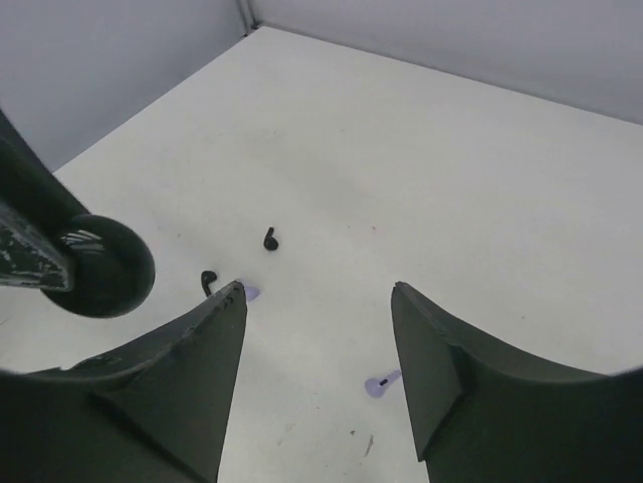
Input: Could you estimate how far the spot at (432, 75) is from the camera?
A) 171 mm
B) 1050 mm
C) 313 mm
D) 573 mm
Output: D)
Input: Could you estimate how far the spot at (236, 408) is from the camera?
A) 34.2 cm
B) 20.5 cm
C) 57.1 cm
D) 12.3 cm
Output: A)
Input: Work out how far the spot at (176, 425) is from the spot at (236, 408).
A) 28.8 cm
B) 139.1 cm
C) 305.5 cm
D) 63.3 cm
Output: A)
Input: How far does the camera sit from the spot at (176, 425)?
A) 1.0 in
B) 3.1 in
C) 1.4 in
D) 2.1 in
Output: B)
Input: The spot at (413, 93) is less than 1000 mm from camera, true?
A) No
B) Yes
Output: B)
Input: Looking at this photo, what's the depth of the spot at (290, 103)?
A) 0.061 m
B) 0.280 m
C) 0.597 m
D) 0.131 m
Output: C)
